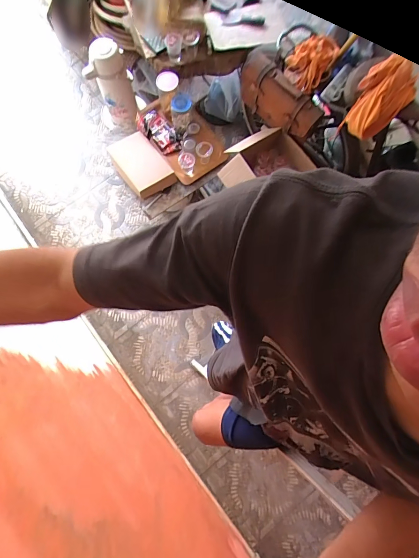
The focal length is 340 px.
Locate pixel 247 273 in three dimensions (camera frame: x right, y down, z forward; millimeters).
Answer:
(27, -4, 242)

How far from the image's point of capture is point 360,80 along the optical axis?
3.408 feet

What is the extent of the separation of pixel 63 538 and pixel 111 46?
1.733m

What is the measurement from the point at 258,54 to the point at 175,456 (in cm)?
175.3

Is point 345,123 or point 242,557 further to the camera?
point 242,557

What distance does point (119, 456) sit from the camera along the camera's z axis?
1.095 m

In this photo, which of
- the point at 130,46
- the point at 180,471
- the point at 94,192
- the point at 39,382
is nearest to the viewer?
the point at 39,382

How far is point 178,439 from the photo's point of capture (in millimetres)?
1663

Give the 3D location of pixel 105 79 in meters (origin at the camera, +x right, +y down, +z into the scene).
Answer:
(-0.452, -0.870, 1.467)

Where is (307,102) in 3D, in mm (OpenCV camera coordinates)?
(354, -641, 1221)

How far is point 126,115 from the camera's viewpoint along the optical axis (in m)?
1.714

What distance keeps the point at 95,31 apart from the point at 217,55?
0.815 m

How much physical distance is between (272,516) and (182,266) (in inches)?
69.38

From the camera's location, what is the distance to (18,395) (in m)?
0.844

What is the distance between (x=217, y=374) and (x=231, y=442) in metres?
0.271

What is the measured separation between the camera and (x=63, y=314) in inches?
13.99

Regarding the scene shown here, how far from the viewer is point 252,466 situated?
63.19 inches

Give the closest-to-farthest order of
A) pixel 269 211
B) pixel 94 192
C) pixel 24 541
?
pixel 269 211 → pixel 24 541 → pixel 94 192

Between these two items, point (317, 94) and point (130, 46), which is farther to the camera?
point (130, 46)

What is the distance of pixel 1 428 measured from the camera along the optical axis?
2.329ft

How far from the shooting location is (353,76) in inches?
41.01

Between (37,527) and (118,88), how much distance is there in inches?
63.62

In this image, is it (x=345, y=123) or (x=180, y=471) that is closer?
(x=345, y=123)
